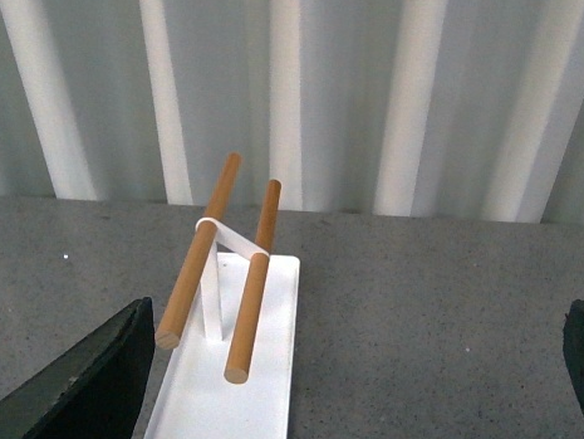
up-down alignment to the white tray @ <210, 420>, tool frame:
0.275 m down
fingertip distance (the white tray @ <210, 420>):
0.345 m
